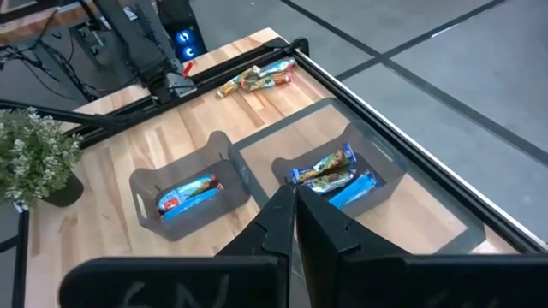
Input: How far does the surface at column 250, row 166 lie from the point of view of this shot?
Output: It's about 23.1 in away.
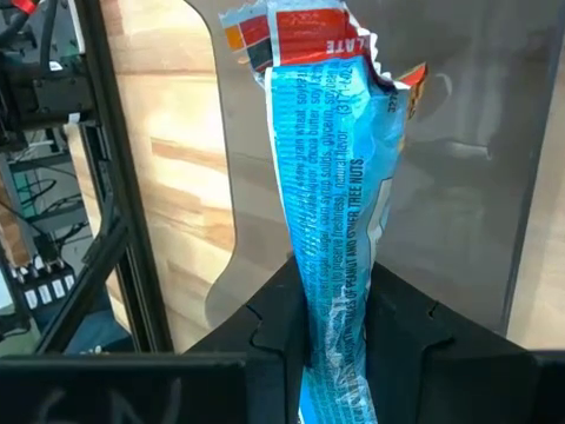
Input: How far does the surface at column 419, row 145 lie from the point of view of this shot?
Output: It's about 6.9 in away.
